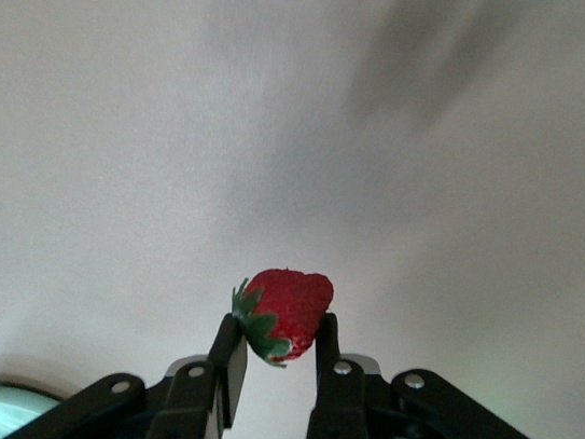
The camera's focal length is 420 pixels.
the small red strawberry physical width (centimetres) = 4
